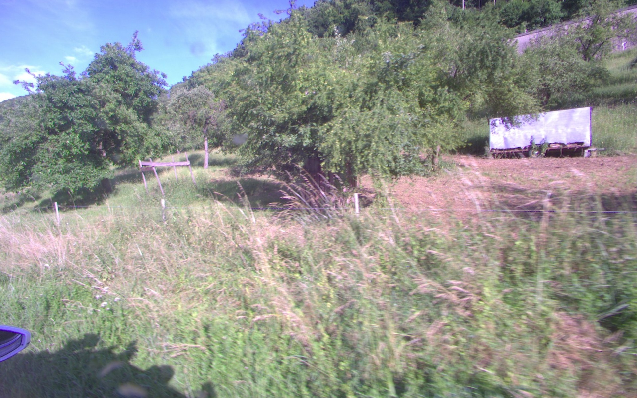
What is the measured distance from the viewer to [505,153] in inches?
765

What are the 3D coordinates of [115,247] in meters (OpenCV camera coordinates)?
(-4.23, 0.86, 6.78)

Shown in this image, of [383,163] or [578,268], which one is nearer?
[578,268]

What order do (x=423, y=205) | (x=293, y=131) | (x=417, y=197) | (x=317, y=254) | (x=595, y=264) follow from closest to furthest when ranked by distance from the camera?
(x=595, y=264) → (x=317, y=254) → (x=293, y=131) → (x=423, y=205) → (x=417, y=197)

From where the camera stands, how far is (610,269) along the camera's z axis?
3.36 meters

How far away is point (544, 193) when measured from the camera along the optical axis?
36.5 feet

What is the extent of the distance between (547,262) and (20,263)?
8779 mm

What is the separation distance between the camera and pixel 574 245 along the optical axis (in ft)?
11.4

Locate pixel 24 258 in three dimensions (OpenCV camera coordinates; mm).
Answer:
(-6016, 1047, 6659)

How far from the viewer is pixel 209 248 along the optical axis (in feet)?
20.1

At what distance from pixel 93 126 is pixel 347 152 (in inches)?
528

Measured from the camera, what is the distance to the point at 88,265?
19.0 feet

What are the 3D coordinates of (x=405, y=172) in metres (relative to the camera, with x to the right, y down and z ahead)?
(2.44, -0.88, 9.11)

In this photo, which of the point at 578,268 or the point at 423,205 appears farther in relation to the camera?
the point at 423,205

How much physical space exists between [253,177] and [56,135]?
9669mm

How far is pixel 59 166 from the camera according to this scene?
1489 cm

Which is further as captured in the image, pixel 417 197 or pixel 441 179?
pixel 441 179

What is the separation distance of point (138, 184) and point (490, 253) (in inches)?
807

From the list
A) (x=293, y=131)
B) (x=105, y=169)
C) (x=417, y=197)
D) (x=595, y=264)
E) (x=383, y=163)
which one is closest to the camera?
(x=595, y=264)

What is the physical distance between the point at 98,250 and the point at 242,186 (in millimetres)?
9978

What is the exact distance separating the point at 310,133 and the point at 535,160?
15.3m

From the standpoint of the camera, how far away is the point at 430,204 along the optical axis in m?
11.0

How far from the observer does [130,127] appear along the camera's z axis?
18.3 meters
